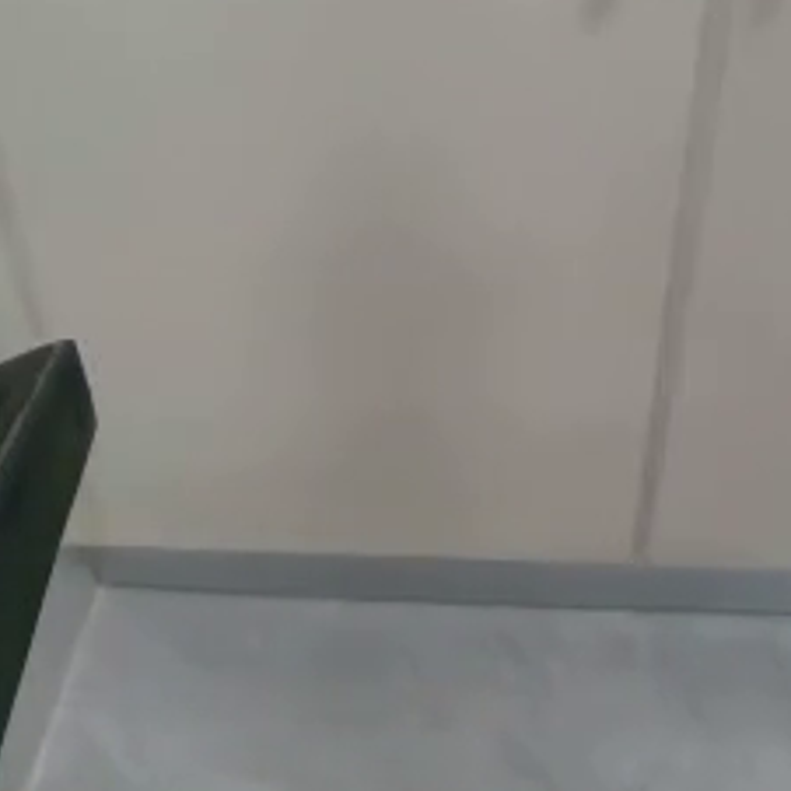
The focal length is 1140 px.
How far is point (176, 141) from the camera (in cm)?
62.0
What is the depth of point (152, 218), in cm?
65.2
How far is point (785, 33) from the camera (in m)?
0.561
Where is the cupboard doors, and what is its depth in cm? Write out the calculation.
Pixel: (365, 166)
Opposite edges: (12, 169), (680, 169)
Span in pixels = 680 - 12 = 668 px
Physical span: about 37.2 cm
Distance from the camera = focal length * physical span / span in pixels = 1140 * 37.2 / 668 = 63.5 cm
